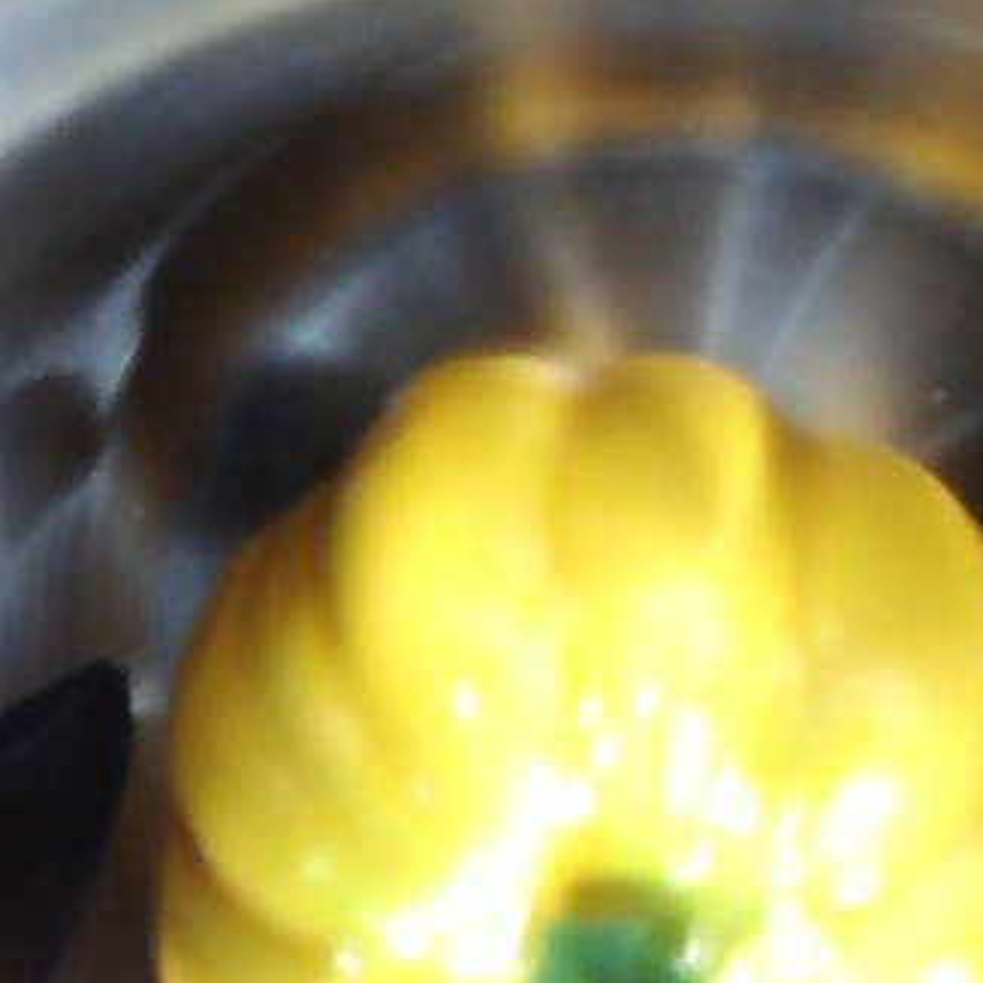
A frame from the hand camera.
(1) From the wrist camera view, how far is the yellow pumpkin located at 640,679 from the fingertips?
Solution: 3.5 centimetres.
